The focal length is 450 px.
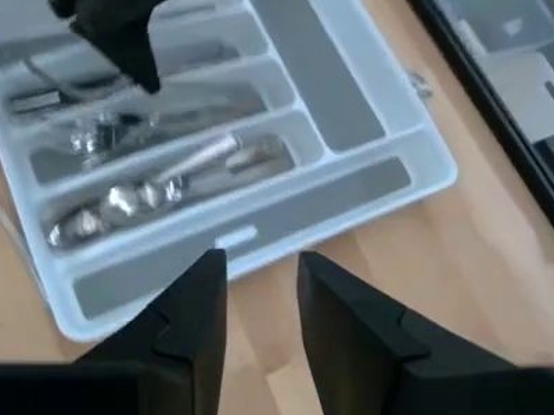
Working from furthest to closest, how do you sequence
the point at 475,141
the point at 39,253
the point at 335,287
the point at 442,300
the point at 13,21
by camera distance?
the point at 475,141
the point at 442,300
the point at 13,21
the point at 39,253
the point at 335,287

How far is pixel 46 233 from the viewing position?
335 millimetres

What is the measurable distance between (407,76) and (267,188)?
0.798 ft

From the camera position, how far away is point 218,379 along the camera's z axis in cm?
8.3

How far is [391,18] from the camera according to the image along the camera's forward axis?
57.9cm

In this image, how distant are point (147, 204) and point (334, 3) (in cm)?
32.4

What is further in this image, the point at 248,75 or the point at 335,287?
the point at 248,75

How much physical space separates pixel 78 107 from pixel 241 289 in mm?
217

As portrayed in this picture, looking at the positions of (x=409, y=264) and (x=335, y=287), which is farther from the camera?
(x=409, y=264)

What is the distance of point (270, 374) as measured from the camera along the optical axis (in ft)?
1.253

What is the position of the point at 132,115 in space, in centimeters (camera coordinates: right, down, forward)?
(-13.2, -8.4, 39.5)

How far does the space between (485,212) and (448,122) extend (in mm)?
112

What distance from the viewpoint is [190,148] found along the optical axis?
38.9 centimetres

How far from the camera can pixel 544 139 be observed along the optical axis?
5.397 feet

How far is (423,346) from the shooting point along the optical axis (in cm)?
6.3

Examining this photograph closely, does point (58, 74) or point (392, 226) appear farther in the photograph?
point (392, 226)

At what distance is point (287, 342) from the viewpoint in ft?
1.297

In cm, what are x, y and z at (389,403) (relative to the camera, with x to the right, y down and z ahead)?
(1.5, 2.7, 6.5)

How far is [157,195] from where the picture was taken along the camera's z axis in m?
0.376

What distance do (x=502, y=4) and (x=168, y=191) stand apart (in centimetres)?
190.5

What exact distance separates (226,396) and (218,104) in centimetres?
26.4

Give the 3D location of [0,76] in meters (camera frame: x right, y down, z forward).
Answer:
(-0.244, -0.116, 0.367)

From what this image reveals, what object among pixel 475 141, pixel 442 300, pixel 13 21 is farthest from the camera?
pixel 475 141
